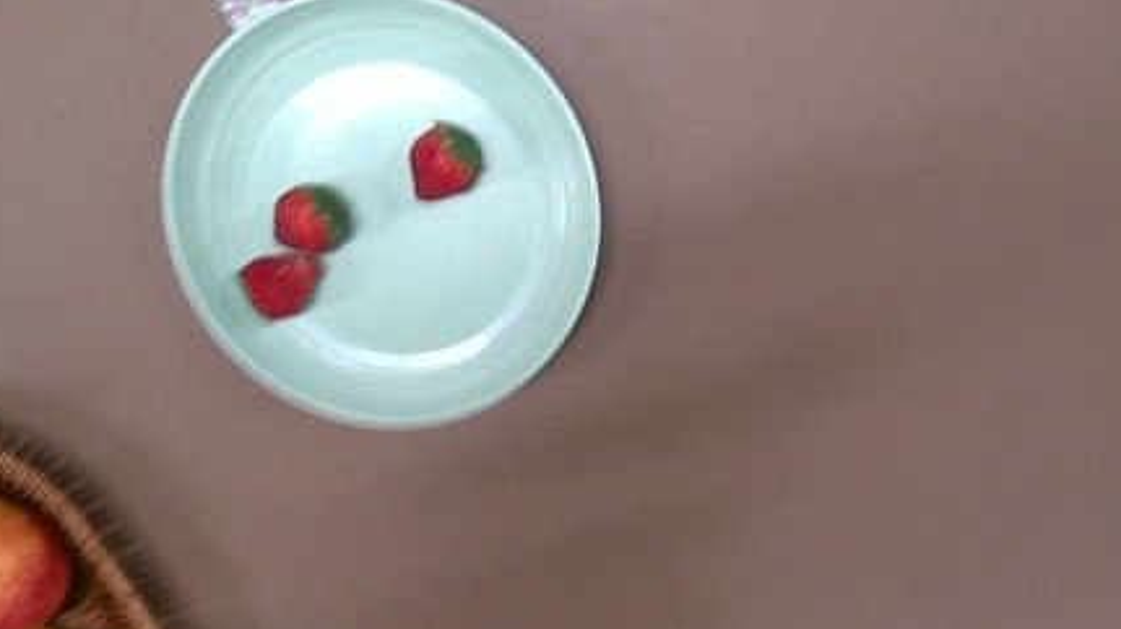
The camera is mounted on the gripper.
Q1. In a smallest-to-largest lineup, would putting the strawberry seen at (446, 159) before the pale mint-green plate seen at (446, 297) be a mistake?
A) yes
B) no
A1. B) no

Q2. If you resized a life-size image of the strawberry seen at (446, 159) to match the actual dimensions of the pale mint-green plate seen at (446, 297), would you be shrinking it?
A) yes
B) no
A2. B) no

